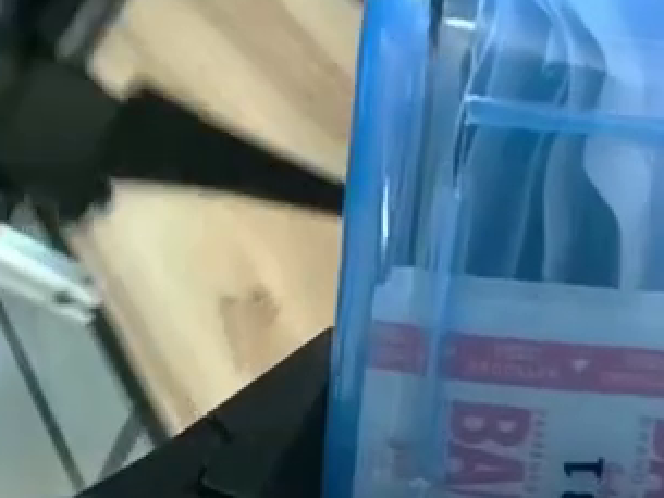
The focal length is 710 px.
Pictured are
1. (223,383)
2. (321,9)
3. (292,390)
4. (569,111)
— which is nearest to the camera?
(569,111)

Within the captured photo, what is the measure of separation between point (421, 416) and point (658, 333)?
23 mm

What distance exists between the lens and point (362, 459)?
6.6cm

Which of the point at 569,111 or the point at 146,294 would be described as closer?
the point at 569,111

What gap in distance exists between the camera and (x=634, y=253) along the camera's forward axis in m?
0.060

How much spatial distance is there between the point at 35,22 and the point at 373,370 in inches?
4.14

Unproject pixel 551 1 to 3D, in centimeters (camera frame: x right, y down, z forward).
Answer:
(2.0, -2.2, 6.1)

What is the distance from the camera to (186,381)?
13.52 inches

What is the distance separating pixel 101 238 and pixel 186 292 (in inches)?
3.32

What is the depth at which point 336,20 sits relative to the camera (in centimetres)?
26.3

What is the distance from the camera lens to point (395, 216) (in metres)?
0.063

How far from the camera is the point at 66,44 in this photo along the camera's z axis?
0.138 metres

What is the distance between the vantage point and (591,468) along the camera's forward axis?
6.2cm

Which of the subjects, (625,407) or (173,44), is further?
(173,44)

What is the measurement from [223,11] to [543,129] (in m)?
0.281

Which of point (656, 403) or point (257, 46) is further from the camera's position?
point (257, 46)

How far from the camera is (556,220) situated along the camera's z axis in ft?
0.200

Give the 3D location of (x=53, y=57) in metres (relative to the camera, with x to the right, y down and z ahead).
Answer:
(-0.050, -0.035, 0.136)

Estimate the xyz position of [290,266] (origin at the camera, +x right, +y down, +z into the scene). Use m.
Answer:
(-0.015, 0.007, 0.285)

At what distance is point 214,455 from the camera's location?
0.222 ft

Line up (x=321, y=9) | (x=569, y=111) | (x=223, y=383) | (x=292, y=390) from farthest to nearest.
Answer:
(x=223, y=383) → (x=321, y=9) → (x=292, y=390) → (x=569, y=111)

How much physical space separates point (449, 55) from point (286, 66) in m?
0.233
